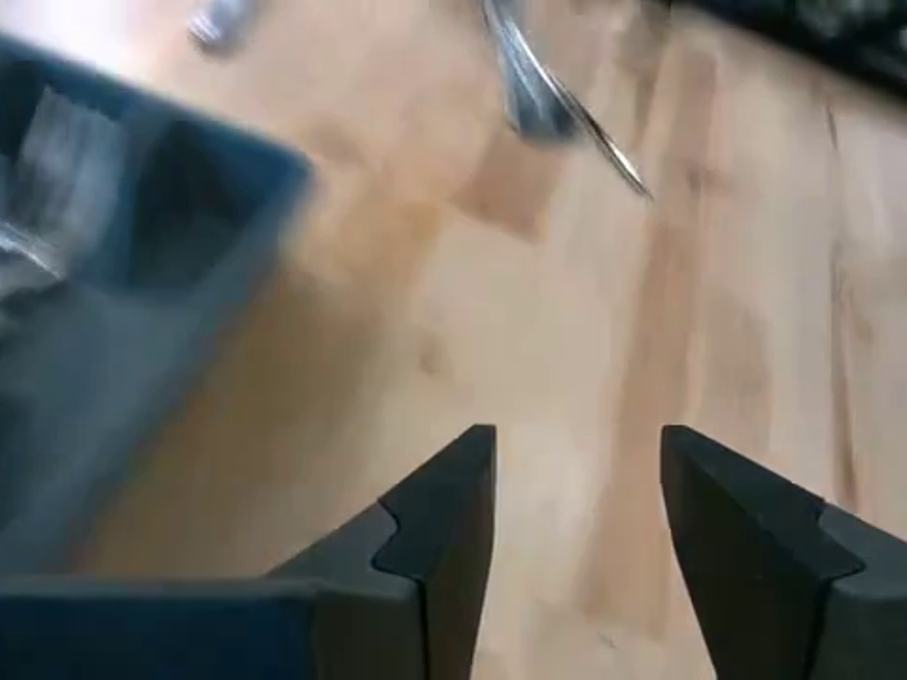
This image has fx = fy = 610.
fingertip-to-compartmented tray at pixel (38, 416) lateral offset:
left 163 mm
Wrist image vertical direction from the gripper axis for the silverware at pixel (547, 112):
up
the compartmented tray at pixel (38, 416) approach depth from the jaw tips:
74 mm
